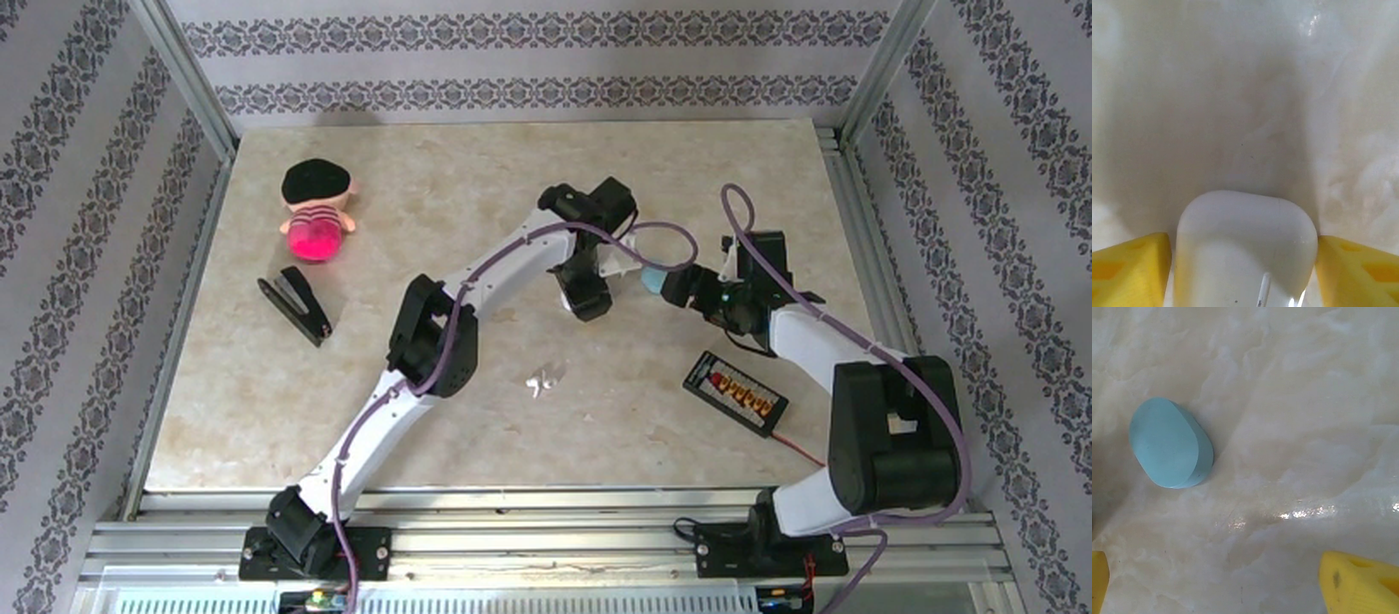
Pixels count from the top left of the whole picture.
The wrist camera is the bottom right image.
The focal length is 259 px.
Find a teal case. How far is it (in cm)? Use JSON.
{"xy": [1171, 443], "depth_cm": 14.6}
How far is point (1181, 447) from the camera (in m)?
0.142
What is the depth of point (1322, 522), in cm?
13.0
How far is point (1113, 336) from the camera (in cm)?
21.4
